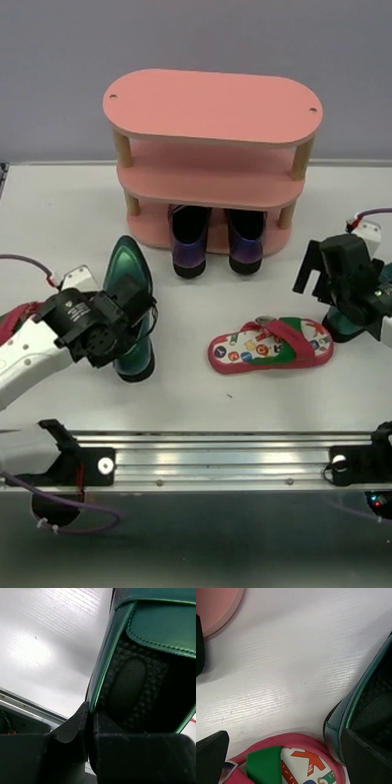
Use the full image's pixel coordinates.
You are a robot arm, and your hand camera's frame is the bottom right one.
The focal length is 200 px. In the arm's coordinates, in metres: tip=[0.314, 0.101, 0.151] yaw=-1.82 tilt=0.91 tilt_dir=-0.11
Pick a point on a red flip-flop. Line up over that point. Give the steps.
Red flip-flop: pixel (295, 782)
Spot straight below the gripper: (303, 724)
Error right in the picture ≈ -0.007 m
Error up in the picture ≈ -0.069 m
Picture right, in the arm's axes = (cos(yaw), sin(yaw)) = (cos(-1.82), sin(-1.82)) = (-0.247, -0.969)
Picture up, in the arm's axes = (-sin(yaw), cos(yaw)) = (0.969, -0.247)
Move = error right × picture right + error up × picture up = -0.007 × (-0.247, -0.969) + (-0.069) × (0.969, -0.247) = (-0.065, 0.024) m
Goal = tip + move = (0.314, 0.101) + (-0.065, 0.024) = (0.249, 0.125) m
Length of the move = √((-0.065)² + 0.024²) = 0.069 m
Lined up before the move (within 0.02 m)? 0.069 ≥ 0.02, so no
